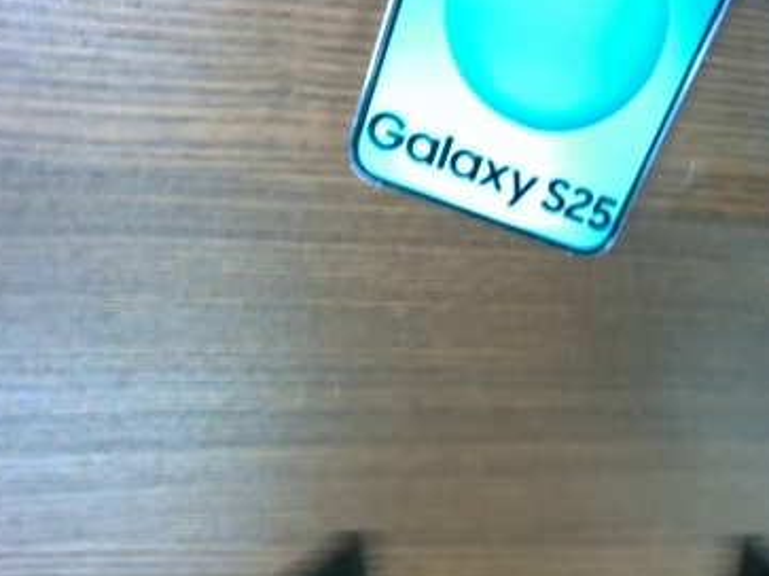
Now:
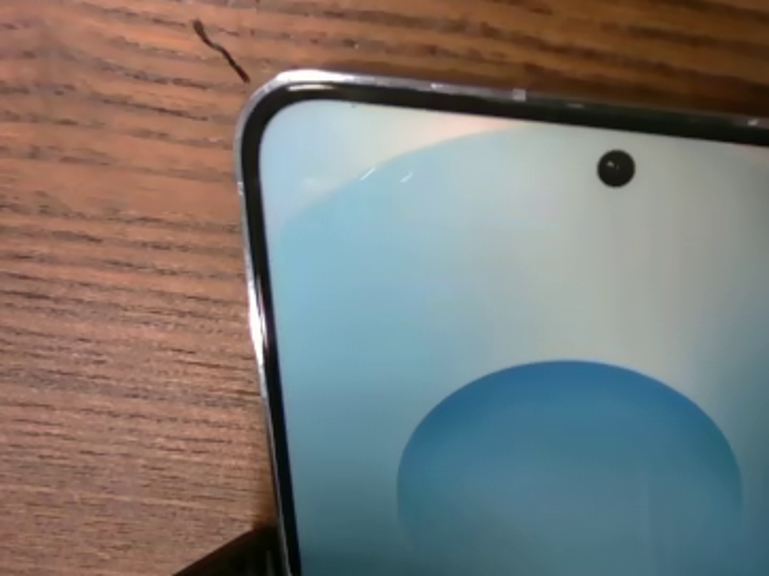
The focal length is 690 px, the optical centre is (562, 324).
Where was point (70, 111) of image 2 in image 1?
[292, 101]
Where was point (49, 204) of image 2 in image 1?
[276, 144]
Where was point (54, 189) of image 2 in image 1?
[279, 137]
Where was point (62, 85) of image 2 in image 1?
[289, 90]
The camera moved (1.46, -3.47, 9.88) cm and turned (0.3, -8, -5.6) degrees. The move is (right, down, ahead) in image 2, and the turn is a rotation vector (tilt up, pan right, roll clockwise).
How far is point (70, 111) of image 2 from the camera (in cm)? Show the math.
In image 1: (292, 101)
Lens distortion: small
Corrected for the turn = (292, 101) rotated by (-0.3, 8, 5.6) degrees = (420, 94)
Disparity in x = 420 - 70 = 350 px
Pixels from centre = 420 - 562 = -142 px
Depth = (focal length * move right - pixels from centre * move ahead) / disparity = (690 * 1.46 - (-142) * 9.88) / 350 = (1007.4 - (-1402.96)) / 350 = 2410.36 / 350 = 6.9 cm
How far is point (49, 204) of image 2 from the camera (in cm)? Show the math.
In image 1: (276, 144)
Lens distortion: small
Corrected for the turn = (276, 144) rotated by (-0.3, 8, 5.6) degrees = (401, 134)
Disparity in x = 401 - 49 = 352 px
Pixels from centre = 401 - 562 = -161 px
Depth = (focal length * move right - pixels from centre * move ahead) / disparity = (690 * 1.46 - (-161) * 9.88) / 352 = (1007.4 - (-1590.68)) / 352 = 2598.08 / 352 = 7.4 cm
